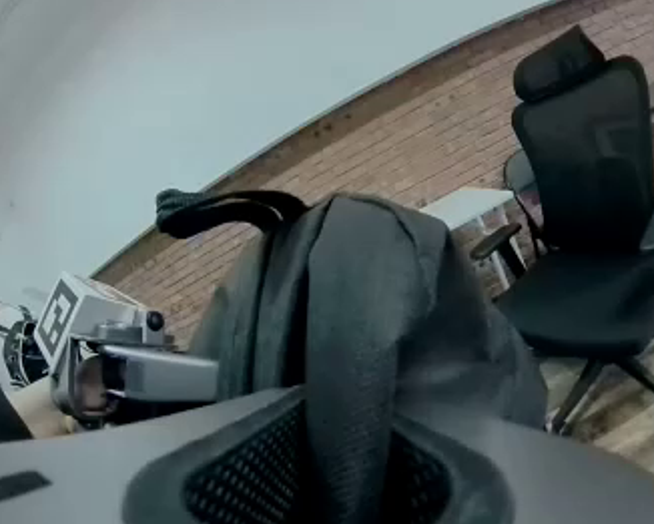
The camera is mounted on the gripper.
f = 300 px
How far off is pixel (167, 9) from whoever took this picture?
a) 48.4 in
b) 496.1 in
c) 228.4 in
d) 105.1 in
a)

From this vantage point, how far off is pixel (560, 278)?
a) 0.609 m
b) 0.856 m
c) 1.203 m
b)

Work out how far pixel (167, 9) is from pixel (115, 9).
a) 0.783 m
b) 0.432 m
b)

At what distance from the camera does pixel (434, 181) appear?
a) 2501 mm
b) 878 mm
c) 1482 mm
c)

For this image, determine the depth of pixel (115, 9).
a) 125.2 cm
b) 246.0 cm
a)

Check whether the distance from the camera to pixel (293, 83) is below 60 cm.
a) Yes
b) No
b)

